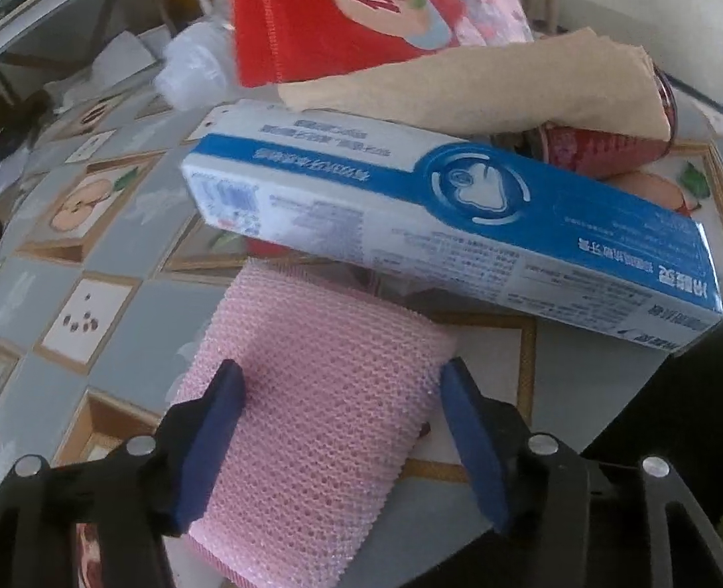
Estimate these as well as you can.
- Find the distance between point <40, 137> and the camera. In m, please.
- 0.483 metres
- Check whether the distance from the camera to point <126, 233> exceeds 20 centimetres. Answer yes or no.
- Yes
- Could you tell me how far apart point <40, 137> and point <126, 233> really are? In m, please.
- 0.489 metres
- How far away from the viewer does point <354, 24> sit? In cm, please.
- 14.6 centimetres
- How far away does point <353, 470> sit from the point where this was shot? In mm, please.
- 114 millimetres
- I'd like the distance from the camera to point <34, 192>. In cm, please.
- 34.4 centimetres
